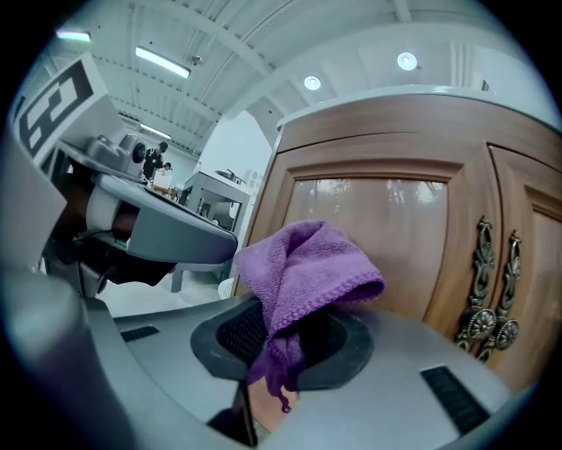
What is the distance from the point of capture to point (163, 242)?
0.06m

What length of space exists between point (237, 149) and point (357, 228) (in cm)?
382.6

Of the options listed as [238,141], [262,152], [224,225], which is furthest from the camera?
[262,152]

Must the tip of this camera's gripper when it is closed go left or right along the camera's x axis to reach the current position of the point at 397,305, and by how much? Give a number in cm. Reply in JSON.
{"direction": "right", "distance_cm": 9.9}

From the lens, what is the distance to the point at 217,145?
2.53 m

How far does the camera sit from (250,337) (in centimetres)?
7.1

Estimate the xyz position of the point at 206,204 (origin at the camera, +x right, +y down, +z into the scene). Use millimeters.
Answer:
(-659, -192, 1044)

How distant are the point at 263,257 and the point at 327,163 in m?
0.12

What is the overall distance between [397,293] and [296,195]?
5.93 inches

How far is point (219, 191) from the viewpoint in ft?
2.58

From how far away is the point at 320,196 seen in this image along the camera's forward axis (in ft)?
0.48

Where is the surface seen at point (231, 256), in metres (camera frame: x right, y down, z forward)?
(-0.045, 0.026, 0.109)

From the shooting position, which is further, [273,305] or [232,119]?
[232,119]

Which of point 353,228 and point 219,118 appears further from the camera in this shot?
point 219,118

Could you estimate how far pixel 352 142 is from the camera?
125 mm

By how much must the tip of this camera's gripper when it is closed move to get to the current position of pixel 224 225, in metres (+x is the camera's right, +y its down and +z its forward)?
(-1.078, -0.075, 2.218)

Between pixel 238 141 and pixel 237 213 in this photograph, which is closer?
pixel 237 213

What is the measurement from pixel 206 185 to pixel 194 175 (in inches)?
6.20

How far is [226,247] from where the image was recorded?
0.335 feet

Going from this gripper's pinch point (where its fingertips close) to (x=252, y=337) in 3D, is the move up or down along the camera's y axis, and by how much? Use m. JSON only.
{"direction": "down", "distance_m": 0.021}

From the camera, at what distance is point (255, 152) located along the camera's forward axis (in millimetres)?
3680

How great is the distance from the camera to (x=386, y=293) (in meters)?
0.09

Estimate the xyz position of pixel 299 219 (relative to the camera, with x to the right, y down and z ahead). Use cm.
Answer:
(2.0, -0.9, 15.9)

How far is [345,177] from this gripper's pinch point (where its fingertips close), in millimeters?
131

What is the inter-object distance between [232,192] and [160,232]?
87.0cm

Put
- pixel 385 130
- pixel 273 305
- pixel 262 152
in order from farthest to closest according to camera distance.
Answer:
pixel 262 152 > pixel 385 130 > pixel 273 305
